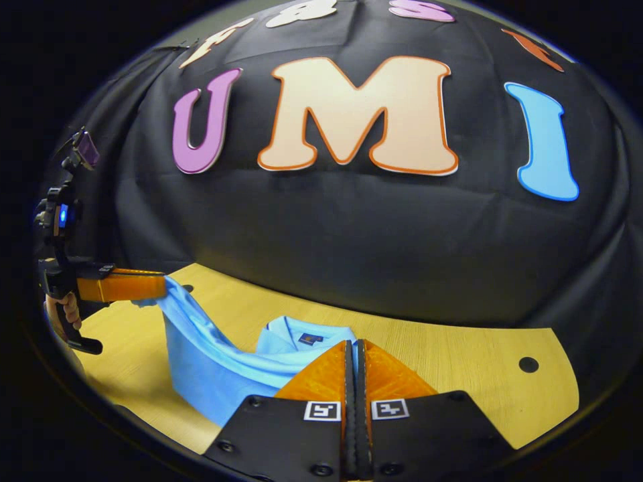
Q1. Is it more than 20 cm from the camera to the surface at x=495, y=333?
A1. Yes

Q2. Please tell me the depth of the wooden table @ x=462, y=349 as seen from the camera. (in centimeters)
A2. 29.3 cm

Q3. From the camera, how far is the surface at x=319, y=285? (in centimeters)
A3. 45.3 cm

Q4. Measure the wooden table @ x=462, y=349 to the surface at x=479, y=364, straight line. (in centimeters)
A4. 5.6 cm

